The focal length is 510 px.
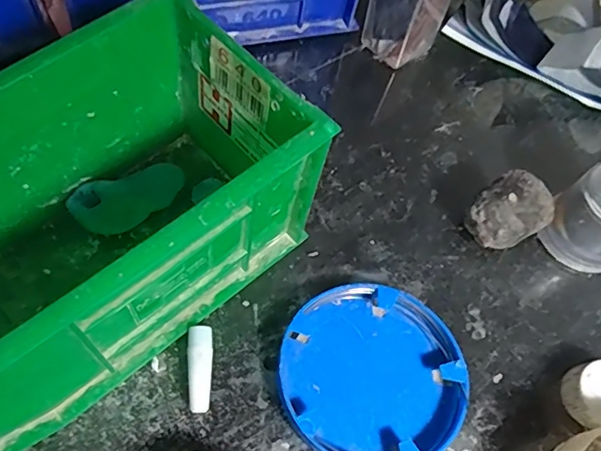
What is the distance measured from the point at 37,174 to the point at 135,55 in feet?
0.23

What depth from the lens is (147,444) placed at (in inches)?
8.35

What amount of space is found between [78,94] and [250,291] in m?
0.12

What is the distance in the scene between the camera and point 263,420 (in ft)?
0.73

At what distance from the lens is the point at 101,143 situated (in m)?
0.24

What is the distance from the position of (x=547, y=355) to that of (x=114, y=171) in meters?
0.23

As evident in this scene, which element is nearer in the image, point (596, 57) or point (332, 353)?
point (332, 353)

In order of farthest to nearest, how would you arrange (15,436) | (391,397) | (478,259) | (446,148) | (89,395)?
1. (446,148)
2. (478,259)
3. (391,397)
4. (89,395)
5. (15,436)

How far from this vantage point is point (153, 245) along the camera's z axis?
15.7 centimetres

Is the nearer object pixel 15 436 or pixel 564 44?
pixel 15 436

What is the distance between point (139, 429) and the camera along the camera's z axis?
214 millimetres

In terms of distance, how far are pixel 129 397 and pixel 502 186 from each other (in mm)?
201

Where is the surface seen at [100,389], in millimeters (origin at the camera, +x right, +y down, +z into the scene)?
(-88, 72, 210)

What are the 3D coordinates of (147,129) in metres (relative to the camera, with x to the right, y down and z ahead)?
(-0.078, -0.049, 0.256)

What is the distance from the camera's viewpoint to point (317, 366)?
0.764 feet

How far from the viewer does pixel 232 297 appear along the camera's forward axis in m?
0.24

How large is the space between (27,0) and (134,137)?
111 mm

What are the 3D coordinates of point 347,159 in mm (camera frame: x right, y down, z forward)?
(25, -36, 293)

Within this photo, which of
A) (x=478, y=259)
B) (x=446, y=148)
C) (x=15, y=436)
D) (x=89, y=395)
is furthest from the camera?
(x=446, y=148)

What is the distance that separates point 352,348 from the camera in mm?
239

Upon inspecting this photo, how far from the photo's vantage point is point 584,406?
23.1cm

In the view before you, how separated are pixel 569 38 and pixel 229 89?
0.694 ft

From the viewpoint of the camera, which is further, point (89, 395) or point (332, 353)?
point (332, 353)
